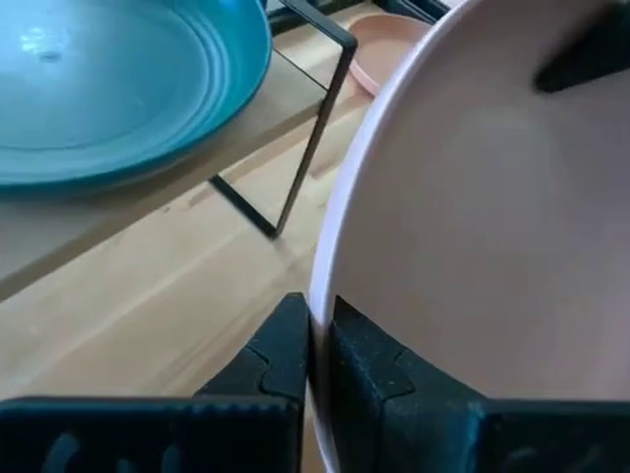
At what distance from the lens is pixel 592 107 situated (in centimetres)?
16.7

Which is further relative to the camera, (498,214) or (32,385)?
(32,385)

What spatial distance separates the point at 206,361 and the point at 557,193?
22.3cm

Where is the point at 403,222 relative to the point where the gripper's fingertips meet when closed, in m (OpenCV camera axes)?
(0.025, -0.024, 0.017)

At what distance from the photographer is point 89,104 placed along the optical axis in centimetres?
17.6

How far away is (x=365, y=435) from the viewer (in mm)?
69

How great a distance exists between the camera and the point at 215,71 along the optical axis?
195 millimetres

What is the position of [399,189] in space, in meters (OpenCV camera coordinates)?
(0.024, -0.013, 0.123)

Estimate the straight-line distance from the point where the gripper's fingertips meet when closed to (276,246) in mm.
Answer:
241

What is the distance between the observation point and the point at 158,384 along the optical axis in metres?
0.26

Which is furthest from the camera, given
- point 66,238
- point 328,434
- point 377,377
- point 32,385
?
point 32,385

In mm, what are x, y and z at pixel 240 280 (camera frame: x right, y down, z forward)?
(-57, 34, 321)

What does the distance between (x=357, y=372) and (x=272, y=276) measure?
0.26 m

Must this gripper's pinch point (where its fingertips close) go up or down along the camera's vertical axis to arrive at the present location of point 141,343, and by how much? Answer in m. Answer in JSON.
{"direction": "down", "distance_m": 0.051}

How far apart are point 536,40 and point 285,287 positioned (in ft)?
0.77

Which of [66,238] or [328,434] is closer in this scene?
[328,434]

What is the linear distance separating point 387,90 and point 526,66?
78mm

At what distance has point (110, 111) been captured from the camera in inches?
6.94

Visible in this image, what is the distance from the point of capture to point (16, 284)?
0.455 feet

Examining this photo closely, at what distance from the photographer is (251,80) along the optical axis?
0.18 metres

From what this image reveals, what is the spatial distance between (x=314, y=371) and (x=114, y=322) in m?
0.23

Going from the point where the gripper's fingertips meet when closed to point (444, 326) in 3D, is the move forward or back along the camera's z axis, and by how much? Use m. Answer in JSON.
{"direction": "forward", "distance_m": 0.035}

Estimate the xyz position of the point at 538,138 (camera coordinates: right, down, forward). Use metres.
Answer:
(0.081, -0.035, 0.161)

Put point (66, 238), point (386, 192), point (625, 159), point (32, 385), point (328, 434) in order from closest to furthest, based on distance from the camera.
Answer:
1. point (328, 434)
2. point (386, 192)
3. point (66, 238)
4. point (625, 159)
5. point (32, 385)

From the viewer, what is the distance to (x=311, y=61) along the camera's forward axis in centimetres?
50.1

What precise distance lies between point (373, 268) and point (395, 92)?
0.05m
